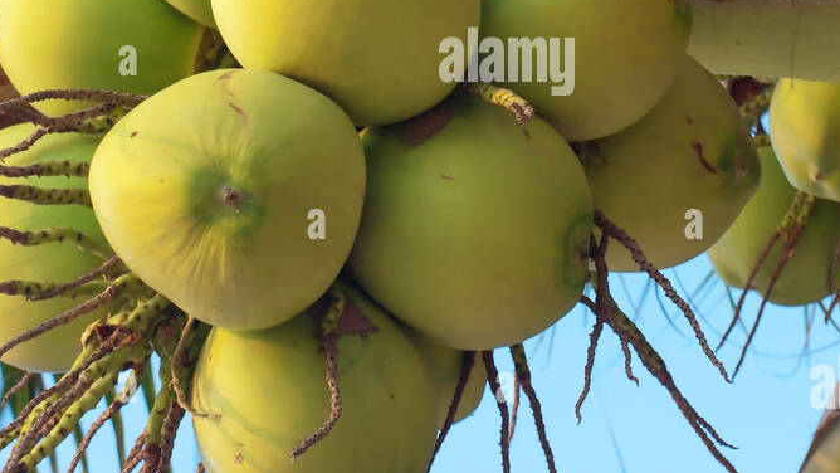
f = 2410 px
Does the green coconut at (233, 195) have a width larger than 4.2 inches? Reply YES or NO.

YES

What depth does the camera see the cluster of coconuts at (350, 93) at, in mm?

I'd estimate 1720 millimetres.

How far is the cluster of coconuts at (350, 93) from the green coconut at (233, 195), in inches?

They're about 5.2 inches apart.

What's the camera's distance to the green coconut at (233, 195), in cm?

Somewhere near 163.7 centimetres.

